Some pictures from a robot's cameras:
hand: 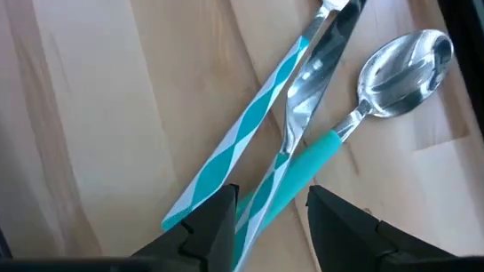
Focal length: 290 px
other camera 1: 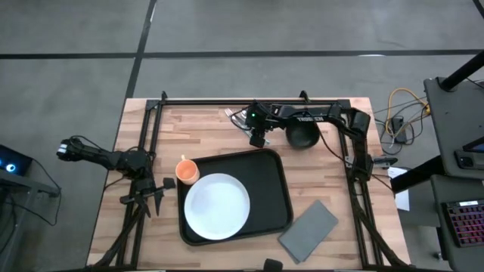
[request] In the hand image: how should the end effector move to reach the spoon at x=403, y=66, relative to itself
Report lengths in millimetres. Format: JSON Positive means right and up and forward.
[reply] {"right_mm": 71, "up_mm": 45, "forward_mm": 63}
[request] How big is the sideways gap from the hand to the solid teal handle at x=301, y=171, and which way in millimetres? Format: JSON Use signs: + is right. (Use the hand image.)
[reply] {"right_mm": 14}
